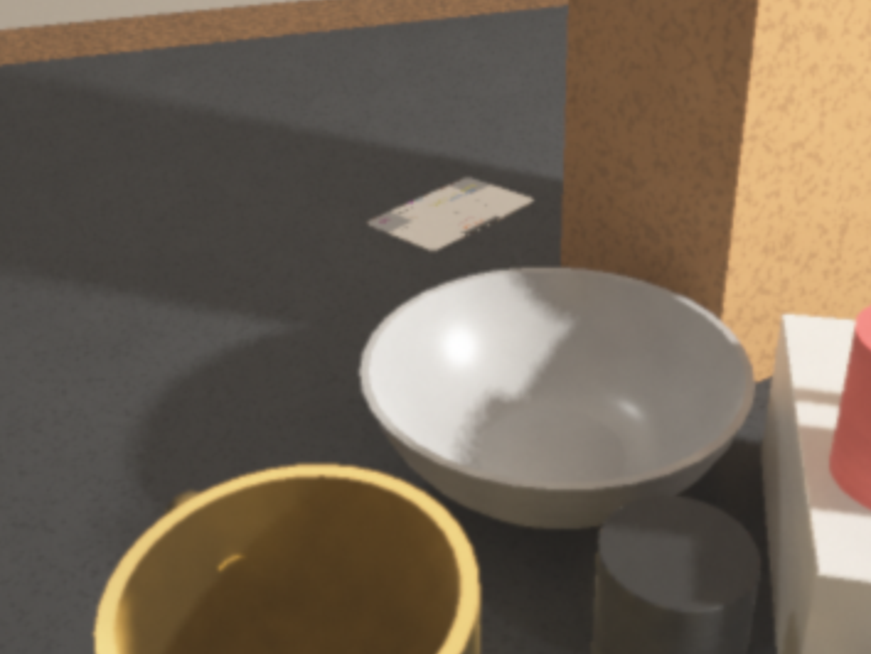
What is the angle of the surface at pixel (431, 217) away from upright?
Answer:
90°
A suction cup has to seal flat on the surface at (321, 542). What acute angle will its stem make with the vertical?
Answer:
90°
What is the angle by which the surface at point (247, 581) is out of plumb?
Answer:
0°
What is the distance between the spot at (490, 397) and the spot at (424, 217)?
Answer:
18.6 centimeters
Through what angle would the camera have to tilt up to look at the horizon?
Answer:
32°
